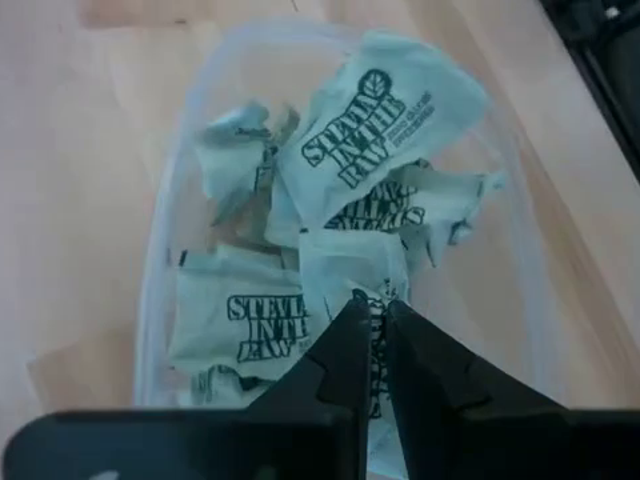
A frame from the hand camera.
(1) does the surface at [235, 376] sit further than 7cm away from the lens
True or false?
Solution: true
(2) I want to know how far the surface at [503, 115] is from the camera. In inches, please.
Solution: Roughly 7.9in.
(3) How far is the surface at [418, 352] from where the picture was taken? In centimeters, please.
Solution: 7.5cm, roughly.
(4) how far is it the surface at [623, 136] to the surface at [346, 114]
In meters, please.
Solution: Around 0.200m, point to point.
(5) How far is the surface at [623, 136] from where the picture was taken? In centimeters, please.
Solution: Somewhere near 22.9cm.
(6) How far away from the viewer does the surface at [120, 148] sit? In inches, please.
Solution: I'd estimate 5.2in.
